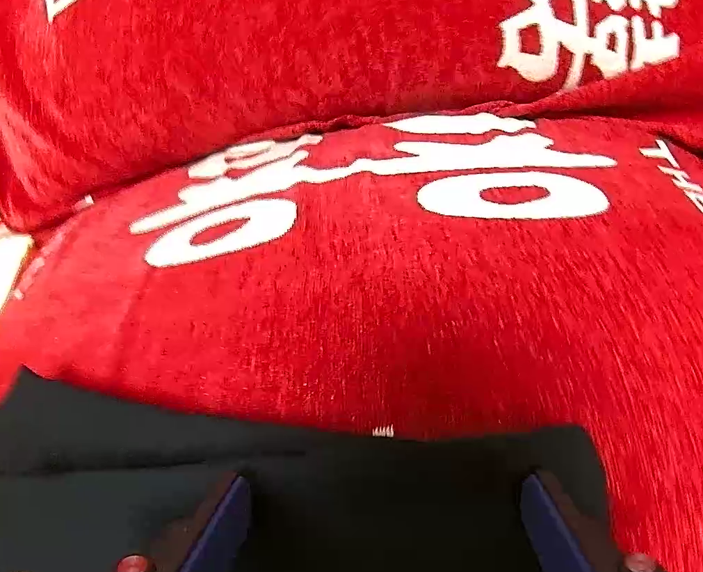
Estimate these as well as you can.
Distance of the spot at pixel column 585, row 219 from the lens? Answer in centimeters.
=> About 22.8 cm from the camera.
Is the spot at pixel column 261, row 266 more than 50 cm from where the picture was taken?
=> nope
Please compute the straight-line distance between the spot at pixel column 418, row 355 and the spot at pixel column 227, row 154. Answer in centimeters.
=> They're about 31.2 cm apart.
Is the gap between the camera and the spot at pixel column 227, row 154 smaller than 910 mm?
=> yep
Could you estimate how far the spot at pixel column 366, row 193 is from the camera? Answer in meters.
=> 0.283 m or so.
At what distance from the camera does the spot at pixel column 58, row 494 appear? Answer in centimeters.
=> It's roughly 13.6 cm from the lens.
